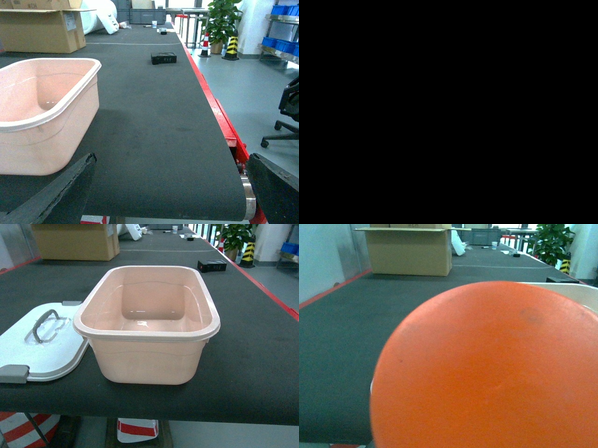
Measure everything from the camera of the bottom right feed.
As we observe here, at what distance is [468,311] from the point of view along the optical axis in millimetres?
76

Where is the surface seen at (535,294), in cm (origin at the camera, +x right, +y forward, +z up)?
(3.4, 7.9, 1.6)

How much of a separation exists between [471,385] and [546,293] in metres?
0.049

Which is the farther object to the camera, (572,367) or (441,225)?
(441,225)

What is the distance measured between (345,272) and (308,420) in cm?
102.0

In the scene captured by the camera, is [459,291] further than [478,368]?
Yes

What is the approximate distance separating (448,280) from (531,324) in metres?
1.161

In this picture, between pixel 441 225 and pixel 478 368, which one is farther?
pixel 441 225

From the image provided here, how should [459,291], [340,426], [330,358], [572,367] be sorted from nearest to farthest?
[572,367] → [459,291] → [340,426] → [330,358]

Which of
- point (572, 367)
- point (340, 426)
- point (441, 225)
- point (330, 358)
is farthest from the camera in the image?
point (441, 225)

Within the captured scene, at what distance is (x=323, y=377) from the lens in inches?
17.71

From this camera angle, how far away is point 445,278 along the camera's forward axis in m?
1.224

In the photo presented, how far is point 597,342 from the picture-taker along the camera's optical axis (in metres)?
0.064

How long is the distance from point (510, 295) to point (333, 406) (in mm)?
414

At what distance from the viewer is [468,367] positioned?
63 mm

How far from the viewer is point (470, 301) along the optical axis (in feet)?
0.258

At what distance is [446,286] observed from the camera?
1.074 meters

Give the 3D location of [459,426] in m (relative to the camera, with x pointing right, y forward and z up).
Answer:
(0.003, 0.054, -0.024)

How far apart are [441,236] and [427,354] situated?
121.7cm

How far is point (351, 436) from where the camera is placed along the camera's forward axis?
35.6 centimetres

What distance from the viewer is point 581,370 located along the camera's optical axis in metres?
0.059

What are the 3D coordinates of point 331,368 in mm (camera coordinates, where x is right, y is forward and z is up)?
(-267, 475, -74)
